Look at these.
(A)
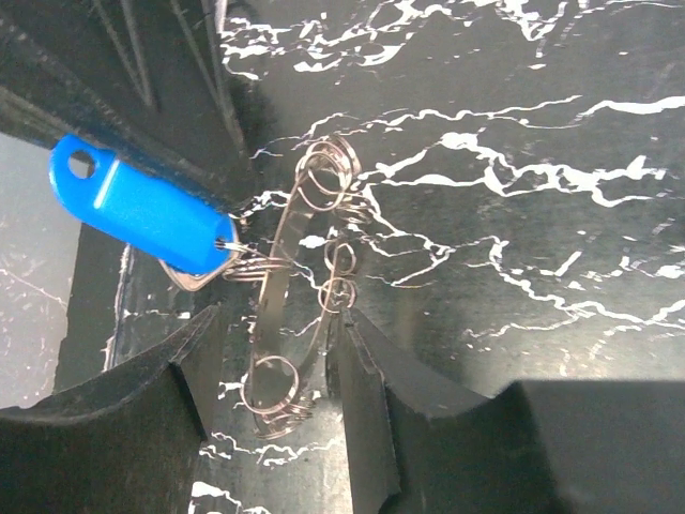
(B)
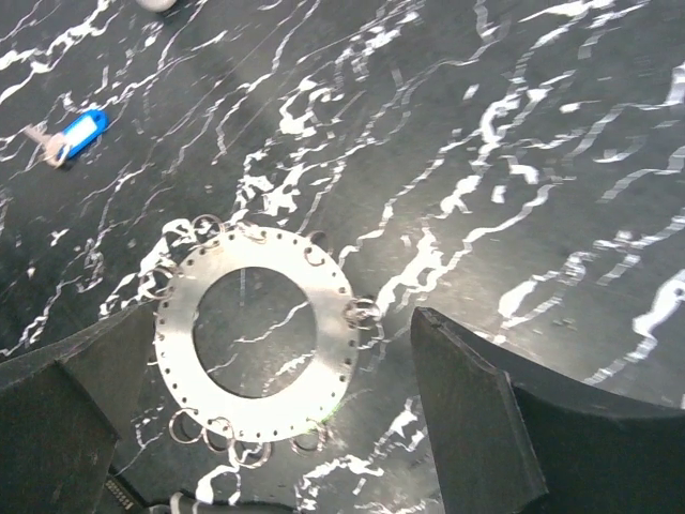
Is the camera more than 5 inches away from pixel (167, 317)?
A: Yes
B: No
A: Yes

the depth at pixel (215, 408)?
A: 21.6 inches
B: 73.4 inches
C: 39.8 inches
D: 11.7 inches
D: 11.7 inches

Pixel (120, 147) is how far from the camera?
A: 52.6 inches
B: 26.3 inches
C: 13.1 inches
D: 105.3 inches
C: 13.1 inches

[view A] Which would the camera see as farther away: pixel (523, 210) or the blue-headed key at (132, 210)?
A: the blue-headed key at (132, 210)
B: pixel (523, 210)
B: pixel (523, 210)

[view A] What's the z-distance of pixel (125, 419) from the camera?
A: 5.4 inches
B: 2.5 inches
B: 2.5 inches

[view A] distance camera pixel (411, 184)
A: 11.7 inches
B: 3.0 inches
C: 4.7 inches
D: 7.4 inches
A: 11.7 inches

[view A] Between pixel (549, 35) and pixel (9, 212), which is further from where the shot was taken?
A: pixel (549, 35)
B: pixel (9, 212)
B: pixel (9, 212)

